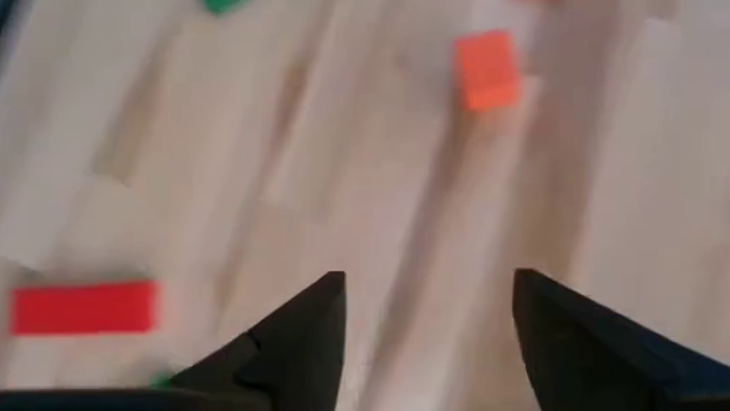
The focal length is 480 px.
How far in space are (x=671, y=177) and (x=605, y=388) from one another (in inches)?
8.54

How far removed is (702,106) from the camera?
0.789 ft

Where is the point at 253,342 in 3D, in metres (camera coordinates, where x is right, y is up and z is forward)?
(-0.017, -0.021, 0.072)

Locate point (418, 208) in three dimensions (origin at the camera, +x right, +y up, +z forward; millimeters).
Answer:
(31, -2, 267)

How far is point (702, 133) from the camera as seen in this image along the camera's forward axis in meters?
0.24

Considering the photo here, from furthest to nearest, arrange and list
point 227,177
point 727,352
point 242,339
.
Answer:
point 227,177
point 727,352
point 242,339

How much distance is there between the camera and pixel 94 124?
32.5cm

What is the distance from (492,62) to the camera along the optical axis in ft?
0.79

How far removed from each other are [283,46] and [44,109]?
0.17 m

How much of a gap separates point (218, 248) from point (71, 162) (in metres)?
0.12

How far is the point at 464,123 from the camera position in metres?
0.27

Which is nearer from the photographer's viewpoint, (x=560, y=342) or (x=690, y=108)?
(x=560, y=342)

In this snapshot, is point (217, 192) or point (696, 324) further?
point (217, 192)

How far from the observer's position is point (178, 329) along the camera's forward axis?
29.0 centimetres

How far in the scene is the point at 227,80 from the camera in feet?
1.01

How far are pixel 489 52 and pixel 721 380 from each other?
0.697 ft

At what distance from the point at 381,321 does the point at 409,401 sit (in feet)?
0.15

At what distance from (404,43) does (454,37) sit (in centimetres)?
3.0

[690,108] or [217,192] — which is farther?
[217,192]

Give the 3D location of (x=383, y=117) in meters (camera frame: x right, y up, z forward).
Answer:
(0.011, 0.052, 0.280)

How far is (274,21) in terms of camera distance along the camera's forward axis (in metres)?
0.30

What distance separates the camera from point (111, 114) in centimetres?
32.3

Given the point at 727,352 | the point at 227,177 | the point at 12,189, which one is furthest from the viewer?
the point at 12,189
